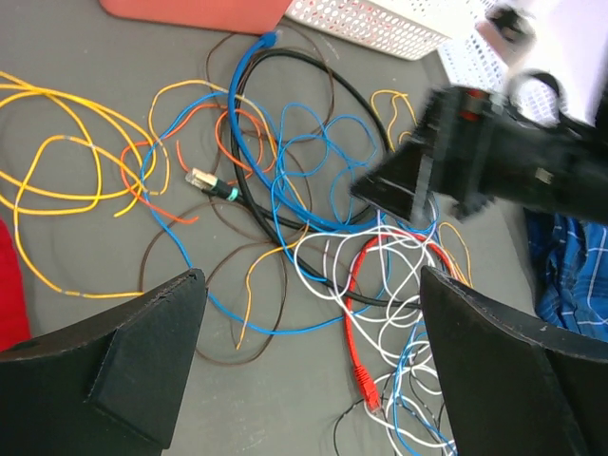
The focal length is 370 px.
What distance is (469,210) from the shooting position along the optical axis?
0.900ft

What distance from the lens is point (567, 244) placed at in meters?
0.544

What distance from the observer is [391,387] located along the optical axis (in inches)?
14.09

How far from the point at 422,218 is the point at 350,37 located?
1.095ft

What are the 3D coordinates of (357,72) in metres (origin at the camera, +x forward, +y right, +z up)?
(0.501, 0.066, 0.211)

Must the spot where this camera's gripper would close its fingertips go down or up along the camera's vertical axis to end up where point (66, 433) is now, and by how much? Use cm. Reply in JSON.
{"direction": "down", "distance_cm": 1.9}

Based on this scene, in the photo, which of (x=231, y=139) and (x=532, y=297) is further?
(x=532, y=297)

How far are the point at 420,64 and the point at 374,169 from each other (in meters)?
0.405

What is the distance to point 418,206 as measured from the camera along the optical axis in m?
0.272

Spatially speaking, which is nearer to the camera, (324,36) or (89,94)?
(89,94)

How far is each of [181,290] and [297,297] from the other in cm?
21.7

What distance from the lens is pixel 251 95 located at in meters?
0.381

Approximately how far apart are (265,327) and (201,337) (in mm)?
54

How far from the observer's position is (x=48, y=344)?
0.074 meters

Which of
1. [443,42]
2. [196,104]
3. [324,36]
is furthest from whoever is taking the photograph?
[443,42]

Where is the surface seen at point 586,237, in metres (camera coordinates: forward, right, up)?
(0.542, 0.411, -0.014)

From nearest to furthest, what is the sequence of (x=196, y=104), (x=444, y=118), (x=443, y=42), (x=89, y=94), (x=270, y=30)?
1. (x=444, y=118)
2. (x=89, y=94)
3. (x=196, y=104)
4. (x=270, y=30)
5. (x=443, y=42)

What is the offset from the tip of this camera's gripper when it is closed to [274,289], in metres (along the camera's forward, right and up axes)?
(0.173, -0.031, -0.033)

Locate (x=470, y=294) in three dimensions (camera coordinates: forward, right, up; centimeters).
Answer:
(10.9, 4.8, -2.0)

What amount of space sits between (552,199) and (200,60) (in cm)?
32.5

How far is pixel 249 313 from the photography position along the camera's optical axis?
30.2 cm

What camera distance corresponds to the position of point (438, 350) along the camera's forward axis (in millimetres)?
126

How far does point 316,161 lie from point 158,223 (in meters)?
0.185

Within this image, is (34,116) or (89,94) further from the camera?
(89,94)

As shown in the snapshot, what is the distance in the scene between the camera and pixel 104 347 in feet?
0.256

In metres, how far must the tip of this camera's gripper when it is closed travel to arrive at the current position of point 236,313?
0.165

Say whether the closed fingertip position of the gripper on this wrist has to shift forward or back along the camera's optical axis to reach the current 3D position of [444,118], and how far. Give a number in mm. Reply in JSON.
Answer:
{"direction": "forward", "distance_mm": 92}
